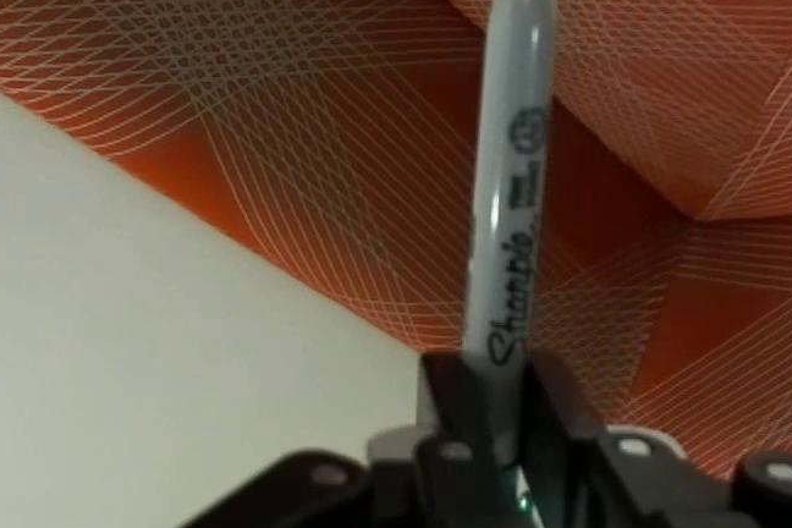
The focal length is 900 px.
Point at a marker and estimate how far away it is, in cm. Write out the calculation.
Pixel: (522, 20)
Opposite edges: (473, 209), (540, 215)
Size in the image = sqrt((540 - 473)^2 + (215 - 209)^2) = 67 px
Real size: about 1.1 cm
Depth = focal length * real size / size in the image = 900 * 1.1 / 67 = 14.8 cm
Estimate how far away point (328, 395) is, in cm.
112.8
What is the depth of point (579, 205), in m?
1.113
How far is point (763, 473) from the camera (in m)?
0.120
